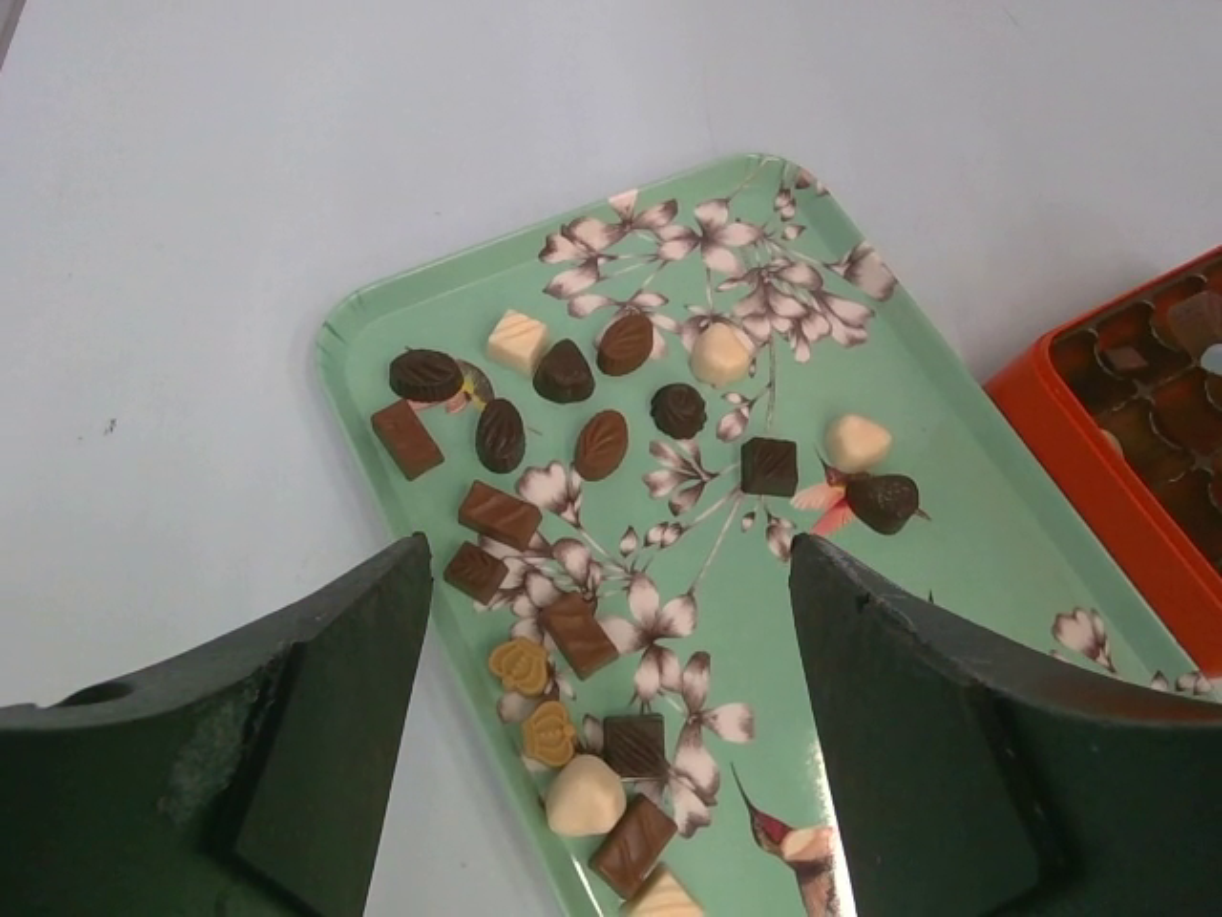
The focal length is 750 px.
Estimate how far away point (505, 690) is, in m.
0.324
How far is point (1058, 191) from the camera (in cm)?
49.0
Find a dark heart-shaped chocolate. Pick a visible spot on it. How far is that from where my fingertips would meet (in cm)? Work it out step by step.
Where the fingertips would meet: pixel (608, 553), depth: about 14.9 cm
Dark heart-shaped chocolate: pixel (562, 373), depth: about 37.2 cm
Ahead = object depth - fingertip depth = 37.2 - 14.9 = 22.3 cm
Right of the fingertips: about -2.6 cm
Down from the fingertips: about -6.3 cm
Distance = sqrt(ahead^2 + right^2 + down^2) = sqrt(22.3^2 + (-2.6)^2 + (-6.3)^2) = 23.3 cm
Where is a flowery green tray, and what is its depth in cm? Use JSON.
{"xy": [745, 243], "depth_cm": 43.7}
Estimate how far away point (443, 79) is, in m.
0.468
